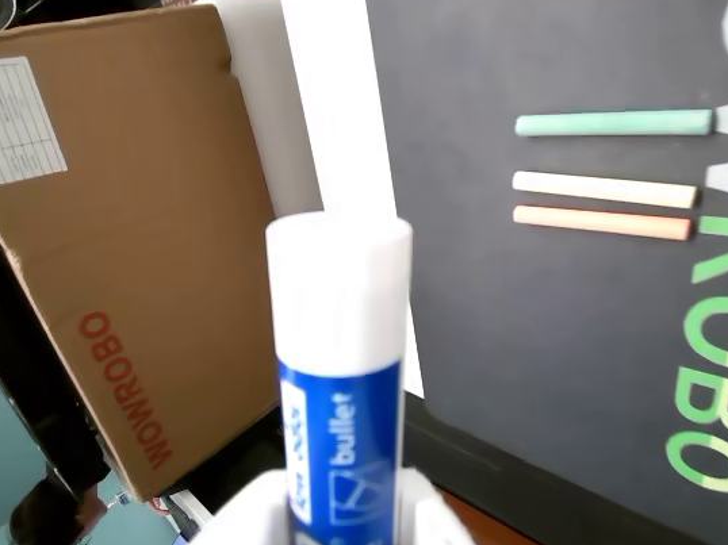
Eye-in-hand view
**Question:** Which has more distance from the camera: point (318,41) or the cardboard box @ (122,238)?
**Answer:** cardboard box @ (122,238)

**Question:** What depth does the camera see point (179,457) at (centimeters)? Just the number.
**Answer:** 44.7

